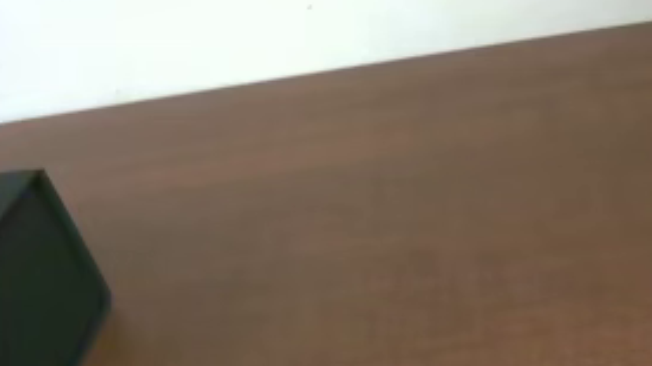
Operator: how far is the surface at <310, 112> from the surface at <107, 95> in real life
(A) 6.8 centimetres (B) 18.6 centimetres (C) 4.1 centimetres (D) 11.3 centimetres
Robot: B
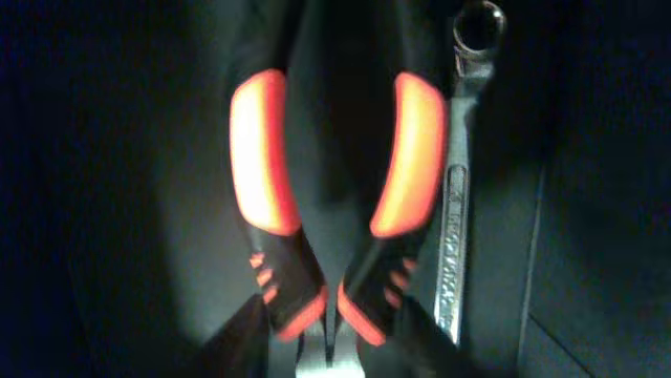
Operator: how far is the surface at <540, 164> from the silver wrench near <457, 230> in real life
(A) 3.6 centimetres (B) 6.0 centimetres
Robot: A
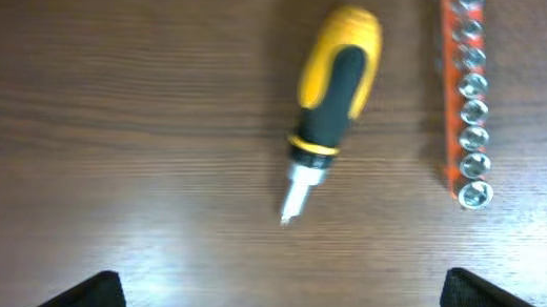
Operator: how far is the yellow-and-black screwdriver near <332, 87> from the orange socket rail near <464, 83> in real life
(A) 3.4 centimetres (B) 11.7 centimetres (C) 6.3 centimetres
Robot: C
